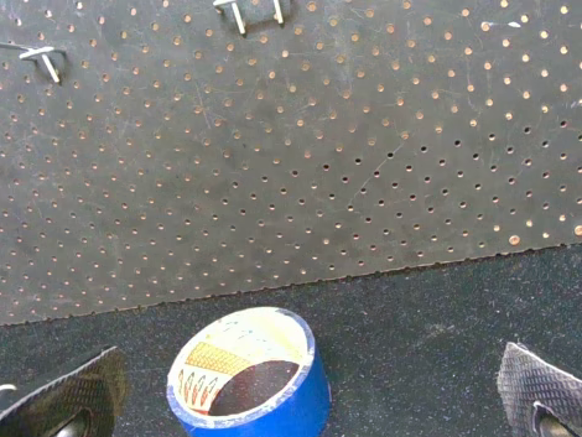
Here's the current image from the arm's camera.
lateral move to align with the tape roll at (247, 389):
left 4.9 centimetres
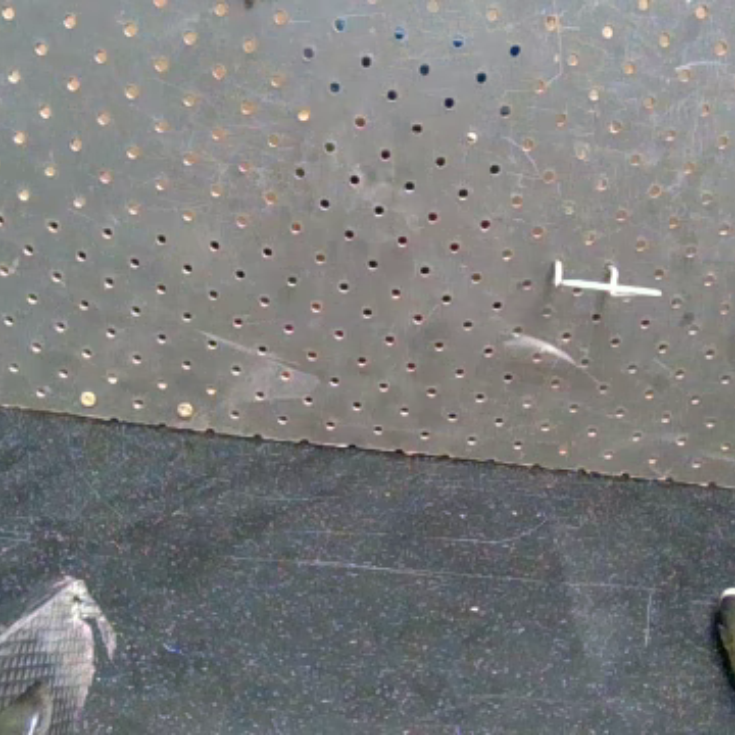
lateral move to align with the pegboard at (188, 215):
left 11.8 centimetres
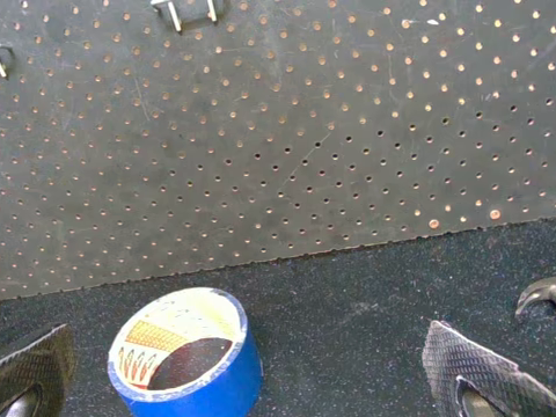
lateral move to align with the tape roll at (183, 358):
left 5.3 centimetres
